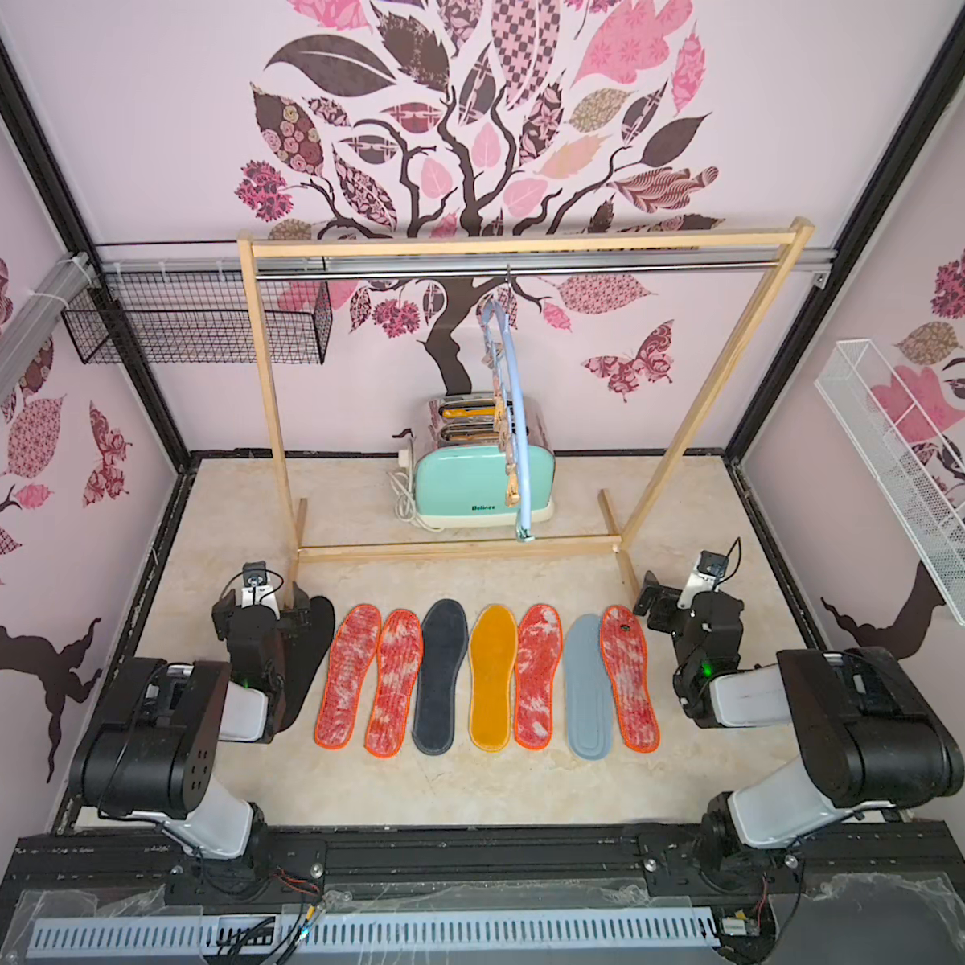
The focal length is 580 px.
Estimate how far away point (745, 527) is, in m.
1.126
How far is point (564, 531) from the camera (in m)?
1.114
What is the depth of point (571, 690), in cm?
90.4
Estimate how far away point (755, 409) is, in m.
1.166
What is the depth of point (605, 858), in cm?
77.1
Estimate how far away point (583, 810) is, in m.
0.812
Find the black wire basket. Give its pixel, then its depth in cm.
(178, 330), 107.6 cm
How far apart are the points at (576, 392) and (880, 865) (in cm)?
86.1
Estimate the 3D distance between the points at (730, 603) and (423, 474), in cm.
50.9
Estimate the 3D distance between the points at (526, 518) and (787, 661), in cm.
27.6
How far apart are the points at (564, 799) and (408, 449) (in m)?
0.623
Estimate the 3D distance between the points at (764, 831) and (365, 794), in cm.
49.6
